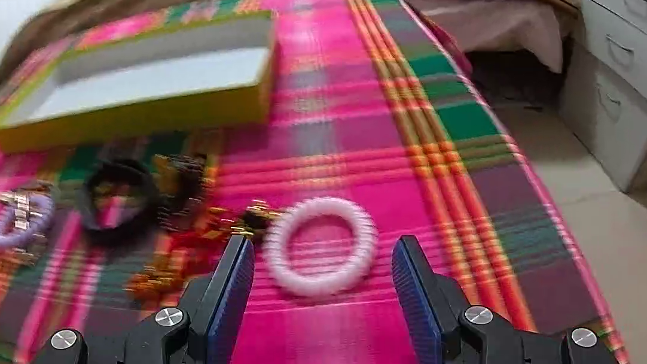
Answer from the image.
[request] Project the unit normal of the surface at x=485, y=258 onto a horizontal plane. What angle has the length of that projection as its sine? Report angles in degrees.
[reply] ~0°
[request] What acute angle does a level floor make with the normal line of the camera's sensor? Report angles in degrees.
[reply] ~46°
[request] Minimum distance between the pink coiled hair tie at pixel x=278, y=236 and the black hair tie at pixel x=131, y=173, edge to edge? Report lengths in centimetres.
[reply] ~6.7cm
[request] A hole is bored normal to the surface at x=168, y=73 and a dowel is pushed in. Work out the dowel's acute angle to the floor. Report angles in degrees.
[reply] ~90°
